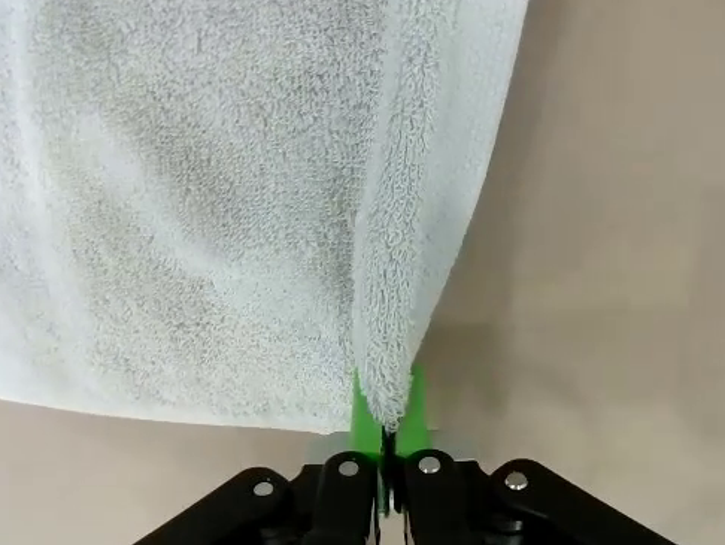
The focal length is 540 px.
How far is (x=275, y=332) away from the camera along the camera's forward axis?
16.5 cm

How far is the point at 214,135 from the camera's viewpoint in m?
0.14

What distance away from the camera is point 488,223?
0.15 metres

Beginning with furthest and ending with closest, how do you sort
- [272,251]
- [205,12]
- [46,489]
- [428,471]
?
1. [46,489]
2. [272,251]
3. [205,12]
4. [428,471]

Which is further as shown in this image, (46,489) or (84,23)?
(46,489)

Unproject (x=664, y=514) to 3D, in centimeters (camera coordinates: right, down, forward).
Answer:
(11.9, 9.8, 17.8)

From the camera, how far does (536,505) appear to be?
94mm

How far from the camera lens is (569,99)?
13.1cm

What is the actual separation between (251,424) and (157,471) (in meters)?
0.05

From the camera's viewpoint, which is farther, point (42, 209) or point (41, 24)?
point (42, 209)

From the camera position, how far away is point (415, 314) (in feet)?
0.44

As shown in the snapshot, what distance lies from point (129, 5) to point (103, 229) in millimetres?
68

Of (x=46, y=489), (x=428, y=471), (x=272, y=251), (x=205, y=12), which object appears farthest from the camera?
(x=46, y=489)

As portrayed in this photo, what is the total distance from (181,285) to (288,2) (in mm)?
90

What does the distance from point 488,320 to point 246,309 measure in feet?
0.24

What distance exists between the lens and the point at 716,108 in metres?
0.12

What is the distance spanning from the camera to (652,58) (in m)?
0.12

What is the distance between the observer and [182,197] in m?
0.15

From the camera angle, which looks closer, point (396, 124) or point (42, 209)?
point (396, 124)

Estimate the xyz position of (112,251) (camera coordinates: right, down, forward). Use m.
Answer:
(-0.079, -0.006, 0.160)

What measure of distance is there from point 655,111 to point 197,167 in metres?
0.13

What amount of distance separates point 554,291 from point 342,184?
6.8 centimetres

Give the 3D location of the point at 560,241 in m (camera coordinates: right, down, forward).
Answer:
(0.056, -0.009, 0.145)
